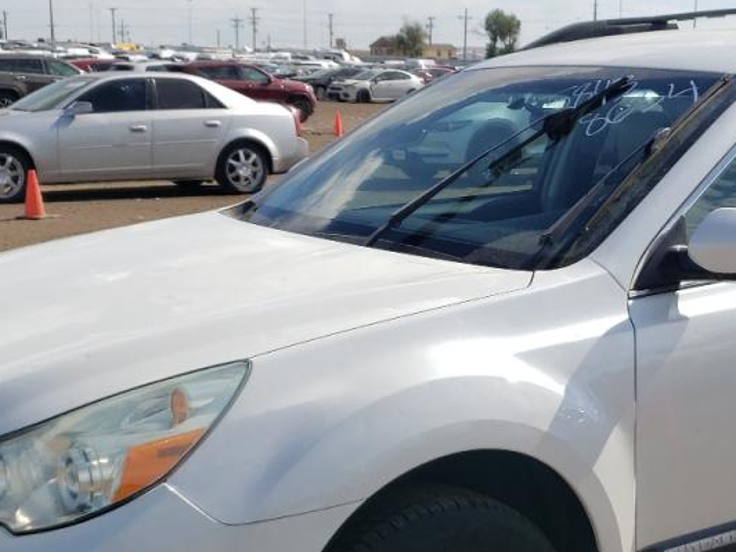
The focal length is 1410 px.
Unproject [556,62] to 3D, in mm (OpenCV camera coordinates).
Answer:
(579, -649, 4339)

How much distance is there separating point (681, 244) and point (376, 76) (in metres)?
53.4

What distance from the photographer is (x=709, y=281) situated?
3.35 meters

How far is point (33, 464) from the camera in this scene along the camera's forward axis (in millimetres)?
2788

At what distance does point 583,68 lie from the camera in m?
4.20

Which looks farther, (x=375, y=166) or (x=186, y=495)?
(x=375, y=166)

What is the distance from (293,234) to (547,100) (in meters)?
0.82

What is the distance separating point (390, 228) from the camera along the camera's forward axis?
3.83 metres

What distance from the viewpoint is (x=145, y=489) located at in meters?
2.73

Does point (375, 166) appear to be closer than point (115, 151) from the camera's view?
Yes

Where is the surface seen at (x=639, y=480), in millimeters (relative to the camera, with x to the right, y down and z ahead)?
(645, 485, 3290)

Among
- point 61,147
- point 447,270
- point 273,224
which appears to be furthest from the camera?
point 61,147

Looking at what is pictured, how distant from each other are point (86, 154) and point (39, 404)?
14.7m

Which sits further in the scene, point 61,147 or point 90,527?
point 61,147

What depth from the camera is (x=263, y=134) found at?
59.6 feet

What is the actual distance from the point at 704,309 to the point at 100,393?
147 cm

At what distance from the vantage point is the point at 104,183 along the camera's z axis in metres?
17.8

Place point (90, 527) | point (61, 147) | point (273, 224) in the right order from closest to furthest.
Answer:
point (90, 527), point (273, 224), point (61, 147)

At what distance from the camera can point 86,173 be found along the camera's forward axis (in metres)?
17.2

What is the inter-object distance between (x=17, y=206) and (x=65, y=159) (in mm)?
847

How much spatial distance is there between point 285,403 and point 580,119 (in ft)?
4.78

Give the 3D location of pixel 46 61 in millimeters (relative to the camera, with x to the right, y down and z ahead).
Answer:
(-7367, -4903, 34108)

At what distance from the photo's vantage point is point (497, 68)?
455cm
